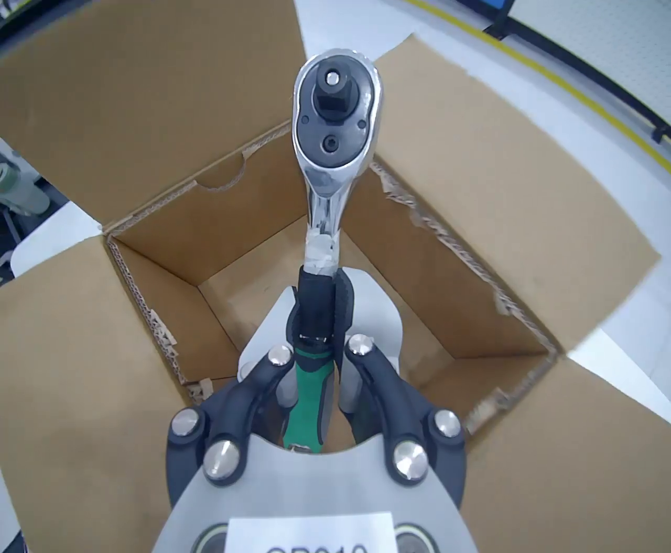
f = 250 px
### How far does the camera sit from the ratchet wrench near 335,115?
8.9 cm

### Give me the depth of pixel 311,349.
11.6 cm

### what depth is pixel 70,376 at
15.6 cm

